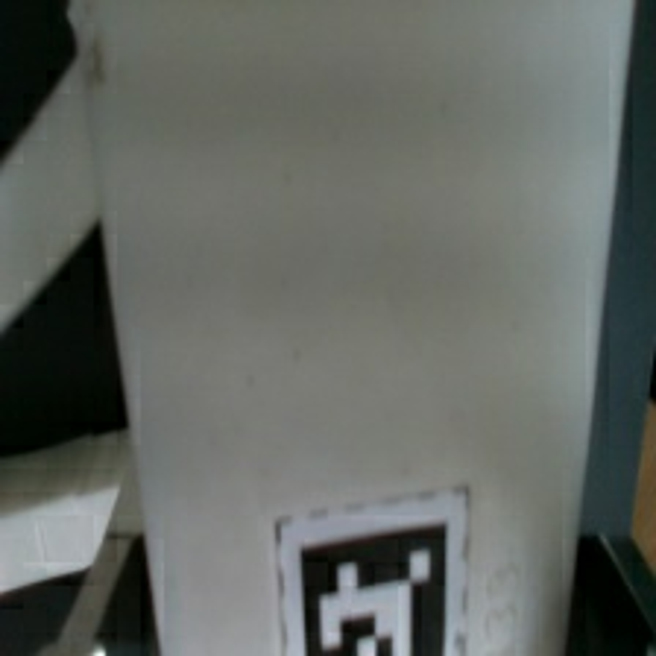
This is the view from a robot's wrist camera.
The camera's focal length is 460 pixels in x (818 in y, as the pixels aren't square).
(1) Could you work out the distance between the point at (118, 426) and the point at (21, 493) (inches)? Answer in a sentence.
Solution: My estimate is 1.5 inches.
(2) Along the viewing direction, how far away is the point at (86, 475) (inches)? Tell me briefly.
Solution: Roughly 7.6 inches from the viewpoint.
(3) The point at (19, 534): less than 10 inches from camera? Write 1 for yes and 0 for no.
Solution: 1
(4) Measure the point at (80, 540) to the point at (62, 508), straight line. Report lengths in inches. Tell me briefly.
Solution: Close to 0.4 inches.
